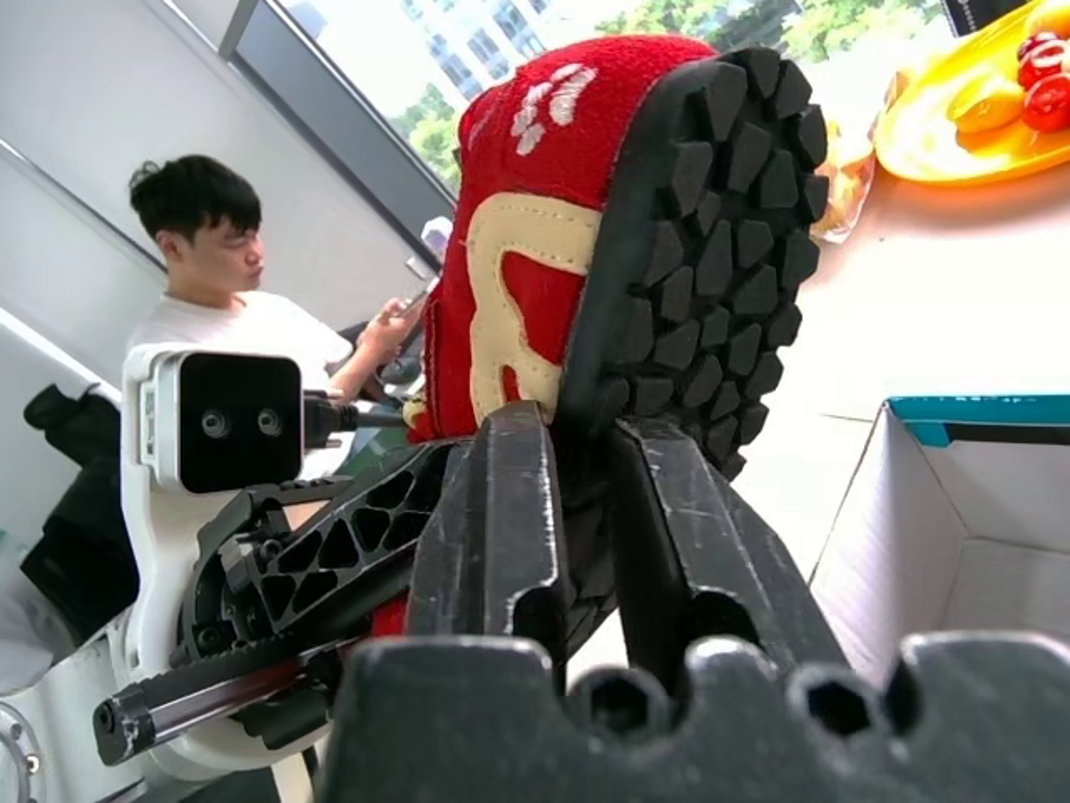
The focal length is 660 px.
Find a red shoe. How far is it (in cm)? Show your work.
Location: (629, 258)
Opposite edges: (599, 430), (657, 36)
Size in pixels = √((657 − 599)² + (430 − 36)²) = 398 px
Real size ≈ 6.5 cm
Depth = focal length × real size / size in pixels = 660 × 6.5 / 398 = 10.8 cm
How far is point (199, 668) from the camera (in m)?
0.120
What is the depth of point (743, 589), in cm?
6.2
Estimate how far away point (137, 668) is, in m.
0.166
